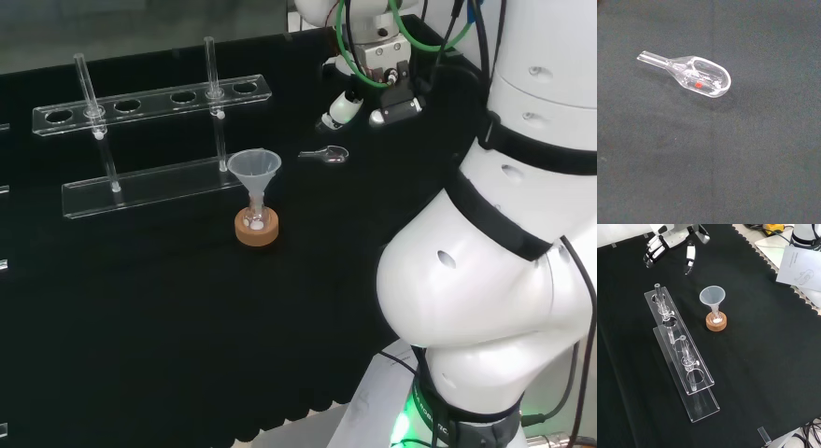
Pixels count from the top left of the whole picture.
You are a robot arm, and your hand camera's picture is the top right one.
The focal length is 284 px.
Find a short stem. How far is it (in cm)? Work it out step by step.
Pixel: (653, 59)
Edges: (639, 54), (667, 63)
Span in pixels = √((667 − 639)² + (63 − 54)²) = 29 px
Actual span ≈ 3.4 cm
Depth = focal length × actual span / span in pixels = 284 × 3.4 / 29 = 33.3 cm
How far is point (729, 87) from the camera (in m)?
0.327
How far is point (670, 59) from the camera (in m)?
0.313
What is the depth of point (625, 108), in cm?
29.0
